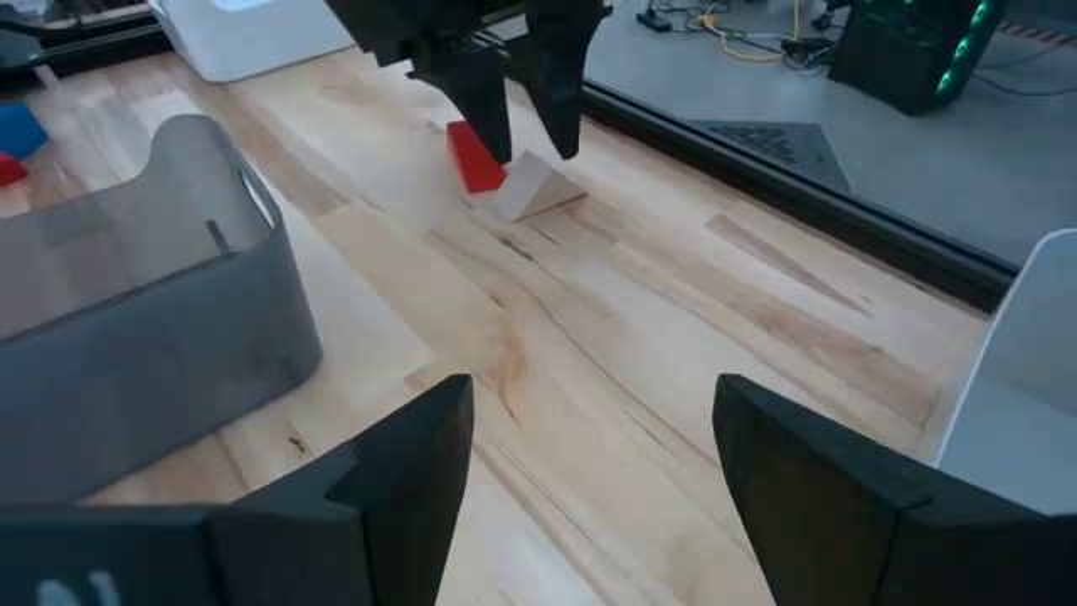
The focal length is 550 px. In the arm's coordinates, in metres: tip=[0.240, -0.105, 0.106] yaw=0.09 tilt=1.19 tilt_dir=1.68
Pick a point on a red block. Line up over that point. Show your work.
Red block: at (480, 170)
Spot straight below the gripper: below the image
Offset right in the image: about -0.061 m
Offset up in the image: about 0.271 m
Image right, in the arm's axes = (cos(yaw), sin(yaw)) = (cos(0.09), sin(0.09)) = (0.996, 0.090)
Image up, in the arm's axes = (-sin(yaw), cos(yaw)) = (-0.090, 0.996)
Move = offset right * image right + offset up * image up = -0.061 * (0.996, 0.090) + 0.271 * (-0.090, 0.996) = (-0.085, 0.264) m
Goal = tip + move = (0.240, -0.105) + (-0.085, 0.264) = (0.155, 0.159) m
Length of the move = sqrt((-0.085)^2 + 0.264^2) = 0.277 m
Already lined up (within 0.02 m)? 0.277 >= 0.02, so no
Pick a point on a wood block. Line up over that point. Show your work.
Wood block: at (535, 187)
Spot straight below the gripper: below the image
Offset right in the image: about -0.022 m
Offset up in the image: about 0.241 m
Image right, in the arm's axes = (cos(yaw), sin(yaw)) = (cos(0.09), sin(0.09)) = (0.996, 0.090)
Image up, in the arm's axes = (-sin(yaw), cos(yaw)) = (-0.090, 0.996)
Move = offset right * image right + offset up * image up = -0.022 * (0.996, 0.090) + 0.241 * (-0.090, 0.996) = (-0.044, 0.238) m
Goal = tip + move = (0.240, -0.105) + (-0.044, 0.238) = (0.196, 0.133) m
Length of the move = sqrt((-0.044)^2 + 0.238^2) = 0.242 m
Already lined up (within 0.02 m)? 0.242 >= 0.02, so no
